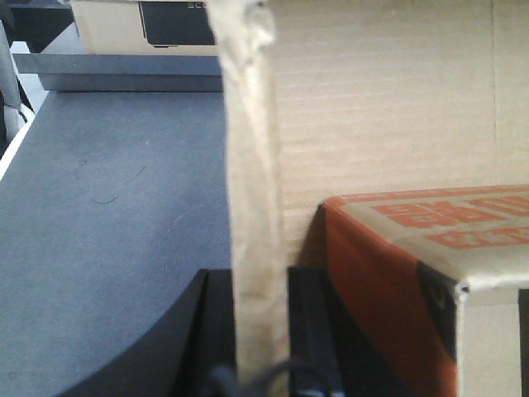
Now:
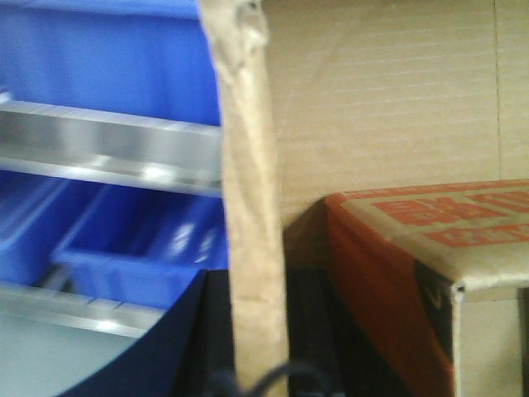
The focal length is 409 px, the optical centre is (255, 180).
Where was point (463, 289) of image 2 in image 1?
[467, 289]
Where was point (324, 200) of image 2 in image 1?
[323, 203]
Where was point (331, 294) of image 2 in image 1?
on the gripper
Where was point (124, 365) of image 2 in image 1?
on the gripper
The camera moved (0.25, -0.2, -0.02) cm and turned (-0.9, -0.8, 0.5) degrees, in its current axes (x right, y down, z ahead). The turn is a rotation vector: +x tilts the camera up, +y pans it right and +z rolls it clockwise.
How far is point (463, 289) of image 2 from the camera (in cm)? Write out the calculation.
In image 1: (467, 289)
Lens distortion: small
Without the rotation = (467, 289) rotated by (0.9, 0.8, -0.5) degrees = (474, 281)
Shift in x = 474 - 463 = 11 px
Pixels from centre = 474 - 255 = 219 px
Depth = (focal length * move right - pixels from centre * move ahead) / shift = (409 * 0.25 - 219 * (-0.02)) / 11 = (102.25 - (-4.38)) / 11 = 106.63 / 11 = 9.7 cm
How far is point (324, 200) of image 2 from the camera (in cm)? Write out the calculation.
In image 1: (323, 203)
Lens distortion: small
Without the rotation = (323, 203) rotated by (0.9, 0.8, -0.5) degrees = (329, 196)
Shift in x = 329 - 324 = 5 px, too small to triangulate
Depth ~ 25.9 cm
